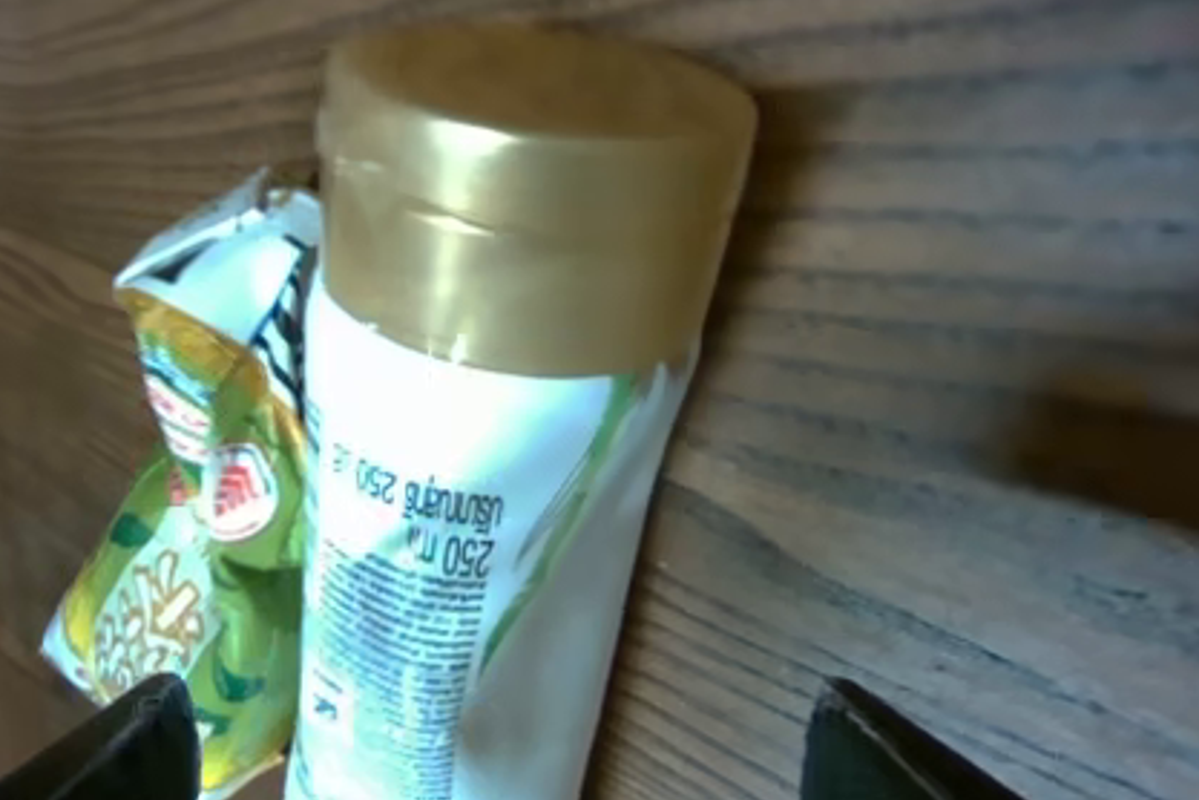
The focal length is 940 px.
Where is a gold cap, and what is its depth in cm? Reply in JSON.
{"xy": [533, 174], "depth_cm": 9.2}
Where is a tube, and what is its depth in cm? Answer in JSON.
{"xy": [478, 536], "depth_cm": 10.9}
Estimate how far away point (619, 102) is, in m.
0.100
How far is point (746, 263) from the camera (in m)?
0.126
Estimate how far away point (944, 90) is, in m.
0.106
